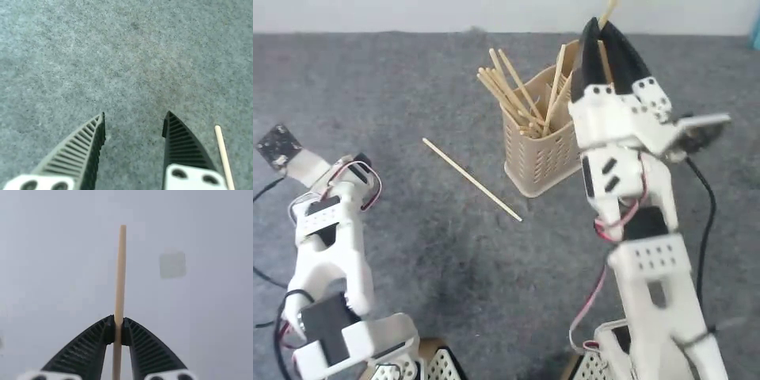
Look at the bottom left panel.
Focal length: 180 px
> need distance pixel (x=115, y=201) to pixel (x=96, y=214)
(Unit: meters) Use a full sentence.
The distance from pixel (x=115, y=201) to pixel (x=96, y=214) is 0.05 m.
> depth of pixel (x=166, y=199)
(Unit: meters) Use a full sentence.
The camera sees pixel (x=166, y=199) at a depth of 0.36 m.
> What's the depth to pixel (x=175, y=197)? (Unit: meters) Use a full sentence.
The camera is separated from pixel (x=175, y=197) by 0.36 m.
